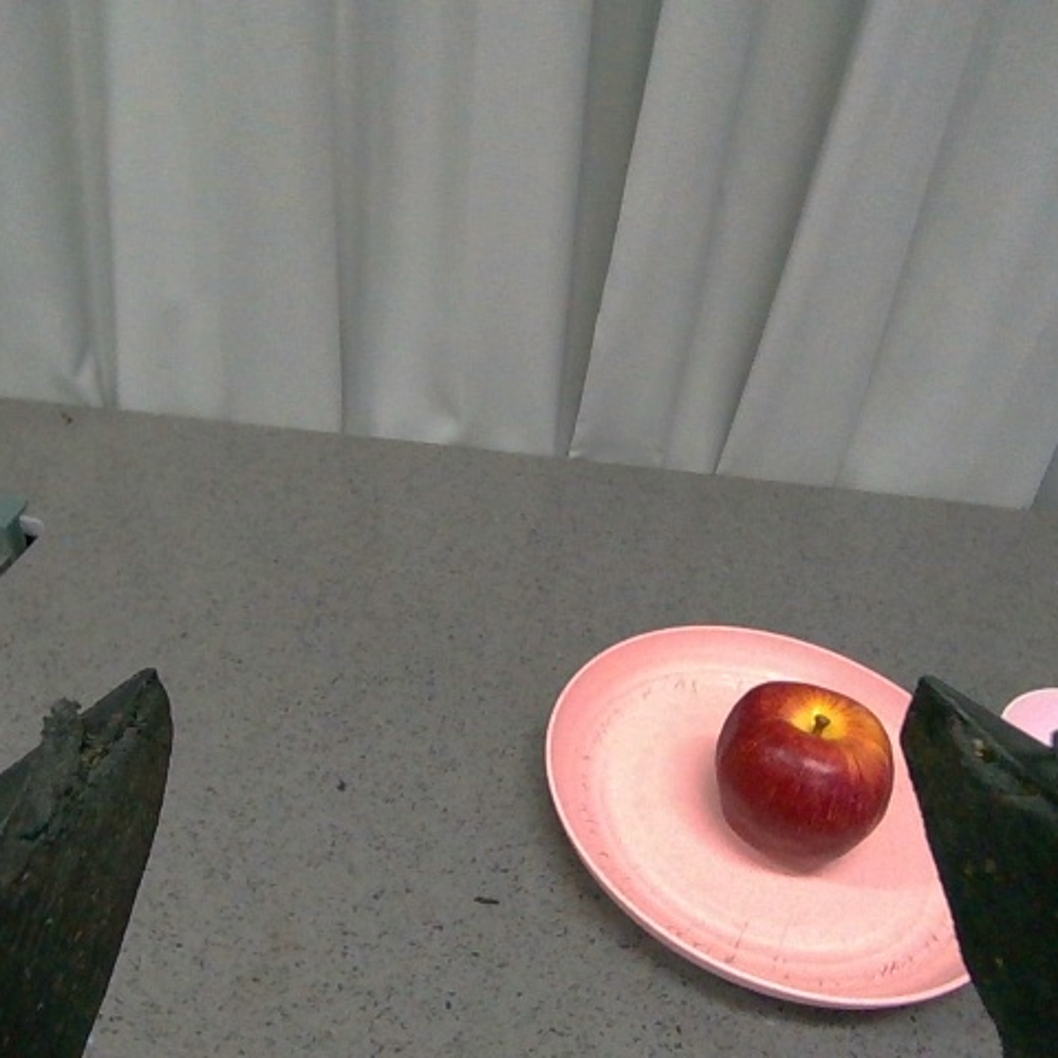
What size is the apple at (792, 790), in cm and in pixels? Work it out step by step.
Actual size ≈ 8.1 cm
Opposite edges: (762, 851), (840, 695)
Size in pixels = √((840 - 762)² + (851 - 695)²) = 174 px
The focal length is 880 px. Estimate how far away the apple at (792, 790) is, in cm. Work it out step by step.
Depth = focal length · actual size / size in pixels = 880 · 8.1 / 174 = 41.0 cm
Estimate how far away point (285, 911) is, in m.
0.39
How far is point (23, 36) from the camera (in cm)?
63.8
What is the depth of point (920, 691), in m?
0.10
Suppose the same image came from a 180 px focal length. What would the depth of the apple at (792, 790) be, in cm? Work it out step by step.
Depth = focal length · actual size / size in pixels = 180 · 8.1 / 174 = 8.4 cm
